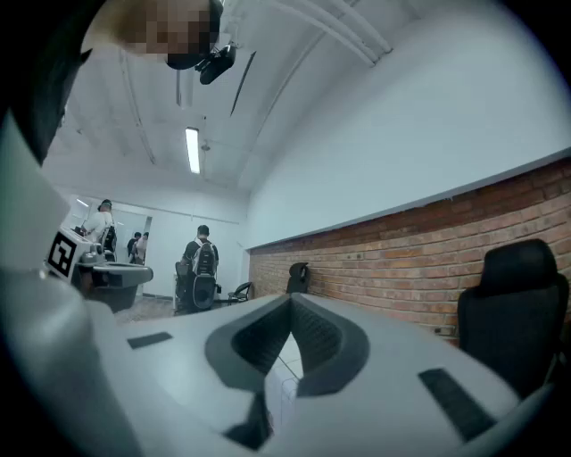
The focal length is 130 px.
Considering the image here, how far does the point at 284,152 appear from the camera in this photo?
6.843 feet

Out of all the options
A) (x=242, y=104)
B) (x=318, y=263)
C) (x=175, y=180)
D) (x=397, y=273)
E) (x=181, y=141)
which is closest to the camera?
(x=397, y=273)

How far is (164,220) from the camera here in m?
2.659

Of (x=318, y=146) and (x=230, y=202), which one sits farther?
(x=230, y=202)

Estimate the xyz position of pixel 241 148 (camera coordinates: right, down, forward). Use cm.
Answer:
(-96.5, -154.9, 235.9)

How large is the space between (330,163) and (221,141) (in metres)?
2.265

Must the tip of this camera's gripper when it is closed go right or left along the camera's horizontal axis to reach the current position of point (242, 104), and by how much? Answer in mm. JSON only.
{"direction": "left", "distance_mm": 697}

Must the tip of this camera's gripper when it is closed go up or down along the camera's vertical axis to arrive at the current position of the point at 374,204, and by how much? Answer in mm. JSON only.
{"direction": "up", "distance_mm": 177}

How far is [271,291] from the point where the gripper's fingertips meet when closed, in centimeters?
211.7

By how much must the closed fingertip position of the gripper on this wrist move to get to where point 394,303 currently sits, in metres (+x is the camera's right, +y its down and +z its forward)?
(0.601, 0.386, 0.475)

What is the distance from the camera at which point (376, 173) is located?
69.6 centimetres

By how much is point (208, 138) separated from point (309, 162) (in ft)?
6.969

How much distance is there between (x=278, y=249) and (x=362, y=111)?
190.1 cm

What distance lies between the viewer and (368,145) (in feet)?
2.472

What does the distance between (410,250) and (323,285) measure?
0.744 meters

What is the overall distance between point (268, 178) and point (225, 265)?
94.13 inches

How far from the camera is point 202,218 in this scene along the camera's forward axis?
317.5 centimetres

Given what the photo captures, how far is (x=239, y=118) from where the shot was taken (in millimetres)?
1732

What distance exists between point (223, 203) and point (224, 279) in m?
2.080

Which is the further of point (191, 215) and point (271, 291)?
point (191, 215)

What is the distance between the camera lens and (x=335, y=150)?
3.372ft

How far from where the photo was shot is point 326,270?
109.9 centimetres

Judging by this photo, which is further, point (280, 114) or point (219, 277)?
point (219, 277)

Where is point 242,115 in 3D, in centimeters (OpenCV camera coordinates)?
(-74.9, -174.5, 168.6)

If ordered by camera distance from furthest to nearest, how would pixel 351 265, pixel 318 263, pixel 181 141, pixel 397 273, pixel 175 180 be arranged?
pixel 175 180 > pixel 181 141 > pixel 318 263 > pixel 351 265 > pixel 397 273

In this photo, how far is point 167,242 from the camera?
2612 millimetres

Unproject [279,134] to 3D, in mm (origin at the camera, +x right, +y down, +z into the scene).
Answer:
(-176, -1590, 2041)
